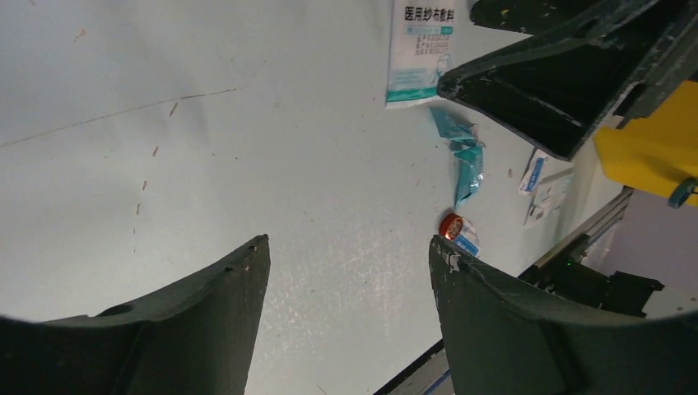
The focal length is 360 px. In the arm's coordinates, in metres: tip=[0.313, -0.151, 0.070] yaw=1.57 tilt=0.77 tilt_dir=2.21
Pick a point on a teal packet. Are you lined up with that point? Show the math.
Teal packet: at (457, 132)
Going straight down, the gripper lands at: (277, 193)
Offset right in the picture: about 0.139 m
Offset up in the picture: about 0.014 m
Picture right, in the arm's axes = (cos(yaw), sin(yaw)) = (cos(1.57), sin(1.57)) = (0.001, 1.000)
Picture up, in the arm's axes = (-sin(yaw), cos(yaw)) = (-1.000, 0.001)
Move = offset right * picture right + offset up * picture up = 0.139 * (0.001, 1.000) + 0.014 * (-1.000, 0.001) = (-0.014, 0.139) m
Goal = tip + move = (0.313, -0.151) + (-0.014, 0.139) = (0.299, -0.012) m
Distance to move = sqrt((-0.014)^2 + 0.139^2) = 0.140 m
Lined up (within 0.02 m)? 0.140 >= 0.02, so no
